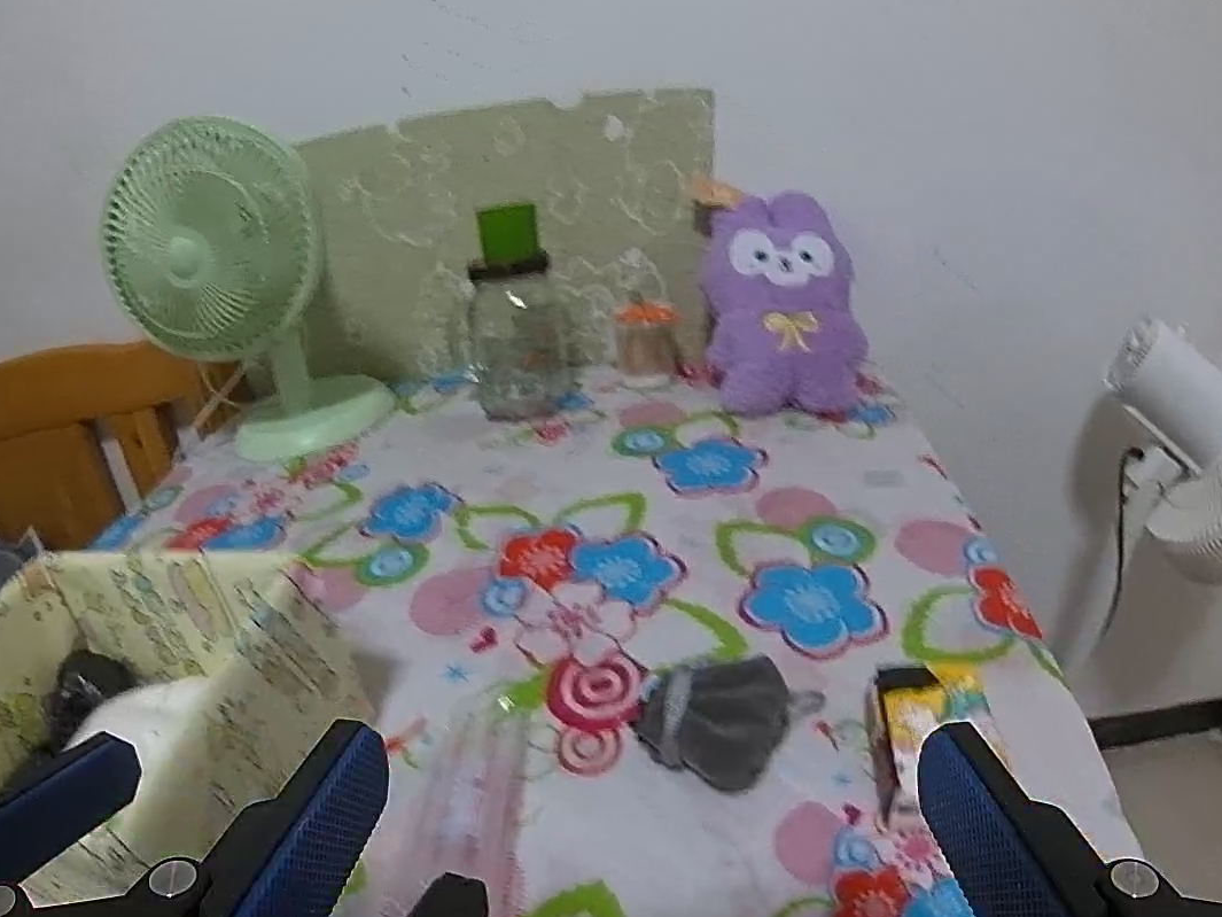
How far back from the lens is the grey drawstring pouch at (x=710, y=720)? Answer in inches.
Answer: Somewhere near 11 in.
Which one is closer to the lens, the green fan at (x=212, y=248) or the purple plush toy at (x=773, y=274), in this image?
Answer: The green fan is nearer the lens.
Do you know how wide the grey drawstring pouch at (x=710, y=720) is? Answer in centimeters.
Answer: About 5 cm.
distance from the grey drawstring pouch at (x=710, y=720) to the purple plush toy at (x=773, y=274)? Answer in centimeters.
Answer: Around 43 cm, point to point.
